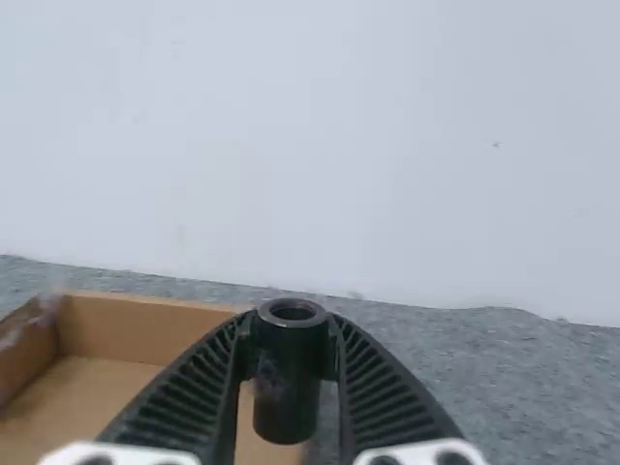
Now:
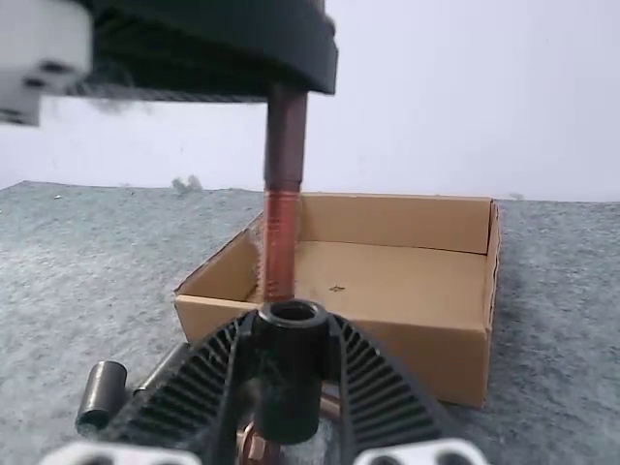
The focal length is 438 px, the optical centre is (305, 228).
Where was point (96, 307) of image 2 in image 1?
out of view
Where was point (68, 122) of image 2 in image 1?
out of view
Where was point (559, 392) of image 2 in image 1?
out of view
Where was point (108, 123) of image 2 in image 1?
out of view
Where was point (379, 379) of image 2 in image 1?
on the gripper
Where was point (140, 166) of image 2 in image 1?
out of view
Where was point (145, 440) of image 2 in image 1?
on the gripper
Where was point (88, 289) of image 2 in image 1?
out of view
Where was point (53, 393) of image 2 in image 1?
out of view
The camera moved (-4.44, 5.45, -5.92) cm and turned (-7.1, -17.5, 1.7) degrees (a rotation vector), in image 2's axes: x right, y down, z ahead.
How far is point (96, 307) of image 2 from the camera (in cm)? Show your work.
In image 1: out of view, so can't triangulate
Depth by eye ≈ 37.3 cm
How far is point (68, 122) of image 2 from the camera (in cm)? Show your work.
In image 1: out of view, so can't triangulate
Depth by eye ≈ 69.3 cm
